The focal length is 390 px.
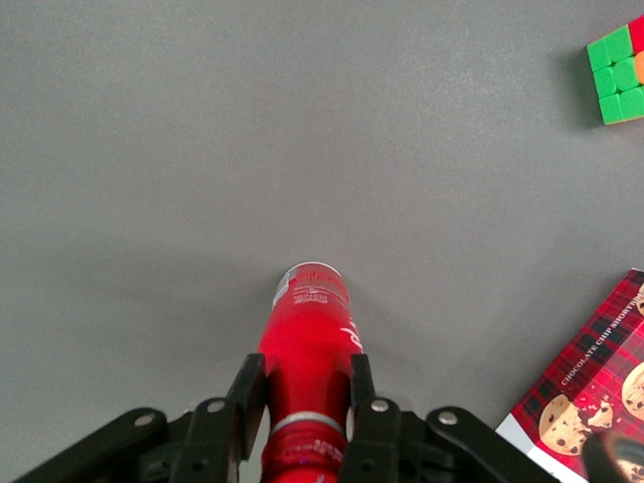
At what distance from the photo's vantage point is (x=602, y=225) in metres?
0.283

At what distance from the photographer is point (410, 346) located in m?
0.297

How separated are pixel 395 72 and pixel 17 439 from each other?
404mm

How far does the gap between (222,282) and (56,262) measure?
0.406 ft

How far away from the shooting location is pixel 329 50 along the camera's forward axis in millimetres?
262

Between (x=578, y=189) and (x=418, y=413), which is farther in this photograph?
(x=418, y=413)

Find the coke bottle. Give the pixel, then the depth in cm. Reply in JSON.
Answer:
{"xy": [307, 336], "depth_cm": 17.4}

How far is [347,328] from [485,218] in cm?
15.2

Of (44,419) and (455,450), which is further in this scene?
(44,419)

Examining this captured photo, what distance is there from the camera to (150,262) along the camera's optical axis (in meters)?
0.285

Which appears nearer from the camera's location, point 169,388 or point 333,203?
point 333,203

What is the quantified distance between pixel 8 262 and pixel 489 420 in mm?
389

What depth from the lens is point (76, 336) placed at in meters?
0.294

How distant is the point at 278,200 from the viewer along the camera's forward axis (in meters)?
0.279

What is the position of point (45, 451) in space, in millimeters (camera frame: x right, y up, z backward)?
(-226, -169, -309)

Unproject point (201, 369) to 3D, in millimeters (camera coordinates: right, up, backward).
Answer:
(-97, -99, -299)

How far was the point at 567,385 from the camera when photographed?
0.278 metres

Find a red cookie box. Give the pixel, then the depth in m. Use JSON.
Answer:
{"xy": [594, 387], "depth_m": 0.264}

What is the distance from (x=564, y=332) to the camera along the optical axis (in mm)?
296

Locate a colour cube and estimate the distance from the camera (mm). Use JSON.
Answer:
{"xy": [620, 62], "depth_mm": 241}
